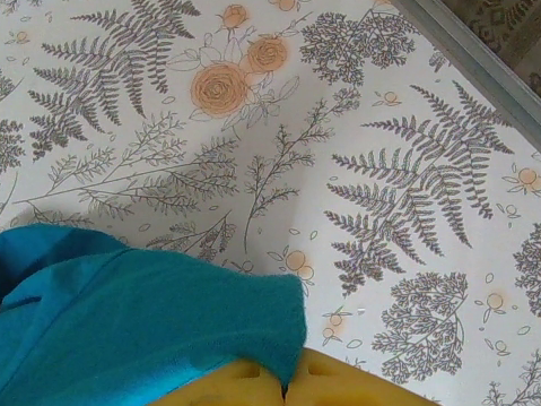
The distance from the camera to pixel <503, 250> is 10.5 inches.
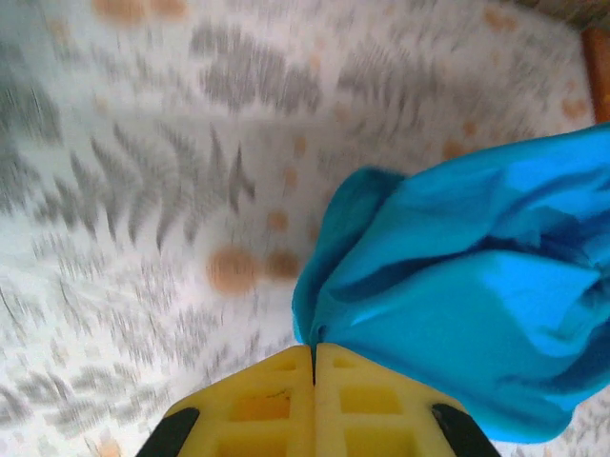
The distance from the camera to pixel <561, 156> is 10.2 inches.
